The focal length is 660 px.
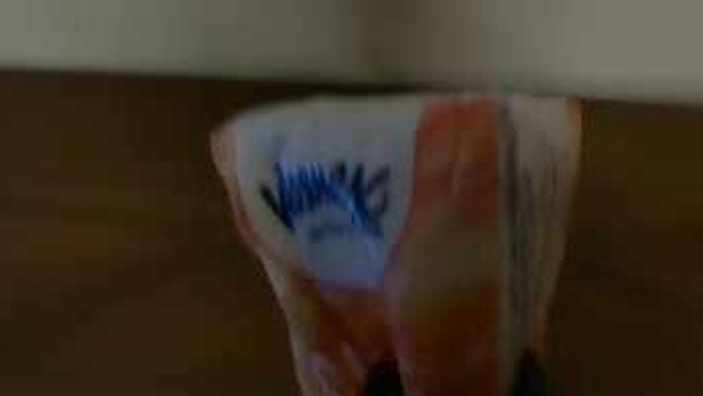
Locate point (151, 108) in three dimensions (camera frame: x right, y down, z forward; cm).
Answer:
(-7.9, -3.6, 27.6)

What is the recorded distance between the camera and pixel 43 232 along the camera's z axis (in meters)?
0.256

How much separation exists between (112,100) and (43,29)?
3.9cm

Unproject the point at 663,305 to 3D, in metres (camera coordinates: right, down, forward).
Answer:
(0.144, 0.050, 0.290)

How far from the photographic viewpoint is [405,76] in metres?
0.285

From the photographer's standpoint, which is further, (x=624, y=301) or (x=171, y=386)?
(x=624, y=301)

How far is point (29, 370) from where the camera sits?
242 mm

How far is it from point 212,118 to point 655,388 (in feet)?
0.729

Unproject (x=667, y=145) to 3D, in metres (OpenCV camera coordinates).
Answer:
(0.161, -0.027, 0.317)

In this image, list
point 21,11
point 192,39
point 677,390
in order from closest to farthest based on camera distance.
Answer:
point 21,11 < point 192,39 < point 677,390

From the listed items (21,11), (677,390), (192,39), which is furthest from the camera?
(677,390)

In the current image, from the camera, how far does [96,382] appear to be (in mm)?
244

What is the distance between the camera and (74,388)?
242mm

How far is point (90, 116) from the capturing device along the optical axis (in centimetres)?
27.1

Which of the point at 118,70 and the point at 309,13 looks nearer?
the point at 309,13

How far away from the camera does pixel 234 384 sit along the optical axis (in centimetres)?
25.1

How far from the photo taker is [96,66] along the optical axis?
271 mm

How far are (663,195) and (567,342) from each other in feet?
0.303

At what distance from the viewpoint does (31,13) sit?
236mm

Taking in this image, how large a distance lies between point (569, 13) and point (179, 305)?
0.609 ft

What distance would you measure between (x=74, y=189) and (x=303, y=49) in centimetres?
10.1

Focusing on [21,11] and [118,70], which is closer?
[21,11]

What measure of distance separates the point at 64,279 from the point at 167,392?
0.055 metres
